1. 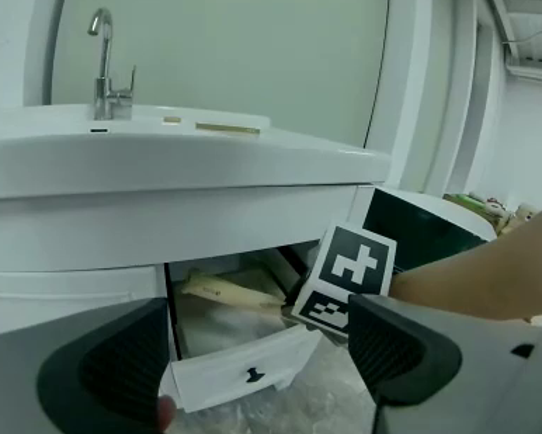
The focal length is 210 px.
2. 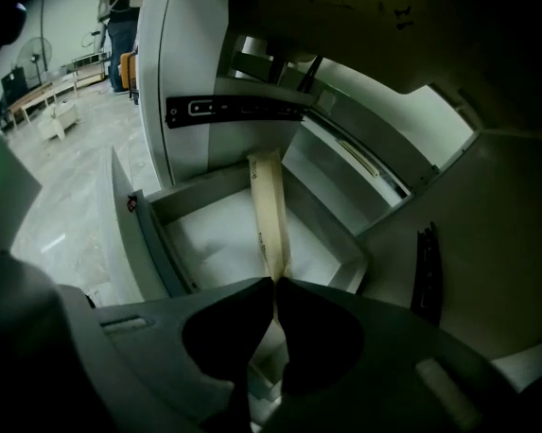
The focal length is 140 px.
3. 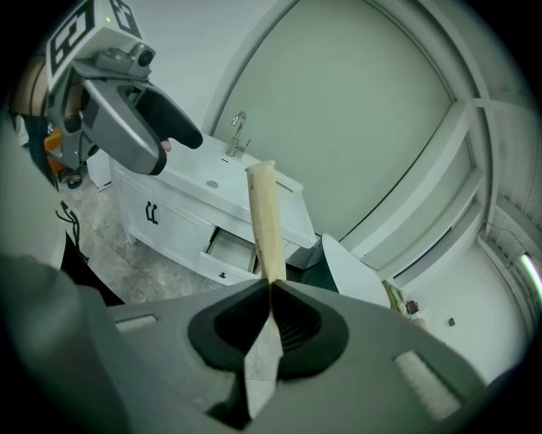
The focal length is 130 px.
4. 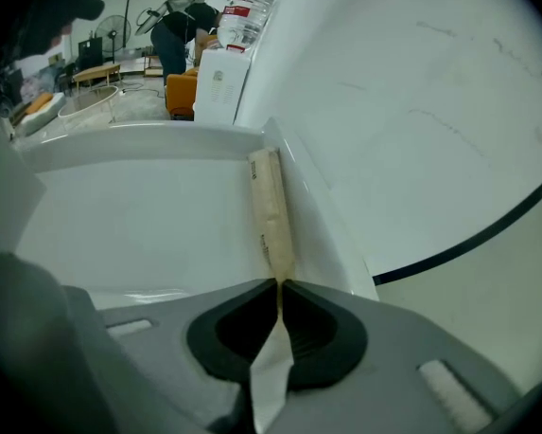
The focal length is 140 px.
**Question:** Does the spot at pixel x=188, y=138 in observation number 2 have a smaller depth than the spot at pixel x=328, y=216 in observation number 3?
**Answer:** Yes.

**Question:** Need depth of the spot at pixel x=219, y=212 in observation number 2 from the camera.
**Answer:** 22.3 centimetres.

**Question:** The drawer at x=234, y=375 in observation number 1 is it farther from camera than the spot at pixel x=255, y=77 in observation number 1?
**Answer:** No.

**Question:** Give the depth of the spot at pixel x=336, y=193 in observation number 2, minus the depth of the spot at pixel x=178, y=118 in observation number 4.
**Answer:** -58.9 centimetres.

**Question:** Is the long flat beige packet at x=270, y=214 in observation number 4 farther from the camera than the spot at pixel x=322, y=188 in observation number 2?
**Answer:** No.

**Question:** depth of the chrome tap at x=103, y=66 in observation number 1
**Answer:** 35.0 centimetres.

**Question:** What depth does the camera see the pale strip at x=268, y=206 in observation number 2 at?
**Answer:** 12.9 centimetres.

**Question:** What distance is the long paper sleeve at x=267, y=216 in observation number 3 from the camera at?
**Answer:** 13.0 centimetres.

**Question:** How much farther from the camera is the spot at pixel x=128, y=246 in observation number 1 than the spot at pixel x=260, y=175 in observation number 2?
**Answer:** 4.8 centimetres.

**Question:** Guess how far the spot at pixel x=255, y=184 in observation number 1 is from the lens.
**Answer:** 21.5 centimetres.

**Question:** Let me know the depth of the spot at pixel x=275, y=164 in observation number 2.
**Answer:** 14.9 centimetres.

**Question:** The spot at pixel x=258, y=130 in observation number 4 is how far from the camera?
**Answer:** 19.5 centimetres.

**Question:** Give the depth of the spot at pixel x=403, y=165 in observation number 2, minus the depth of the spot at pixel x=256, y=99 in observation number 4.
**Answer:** -15.0 centimetres.

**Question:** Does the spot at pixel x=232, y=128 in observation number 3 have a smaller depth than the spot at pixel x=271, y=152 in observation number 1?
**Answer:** No.

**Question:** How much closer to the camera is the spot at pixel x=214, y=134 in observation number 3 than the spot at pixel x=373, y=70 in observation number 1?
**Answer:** 16.9 centimetres.

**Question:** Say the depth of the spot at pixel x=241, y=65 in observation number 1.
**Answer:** 66.5 centimetres.

